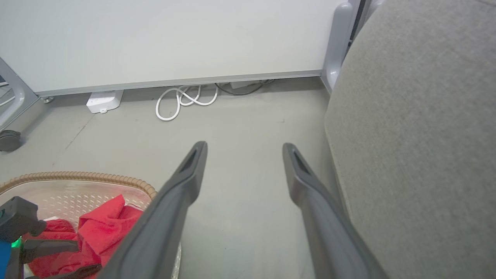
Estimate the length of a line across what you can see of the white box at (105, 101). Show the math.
Physical size ≈ 10.6 cm
Edge pixels: (86, 103), (120, 100)
Size in pixels = √((120 − 86)² + (103 − 100)²) = 34 px
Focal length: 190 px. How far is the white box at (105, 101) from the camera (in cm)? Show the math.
Depth = focal length × physical size / size in pixels = 190 × 10.6 / 34 = 59.2 cm
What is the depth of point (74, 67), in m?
0.524
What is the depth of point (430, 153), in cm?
11.9
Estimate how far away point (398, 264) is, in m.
0.137
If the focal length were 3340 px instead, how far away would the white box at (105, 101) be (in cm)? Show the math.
Depth = focal length × physical size / size in pixels = 3340 × 10.6 / 34 = 1041.3 cm
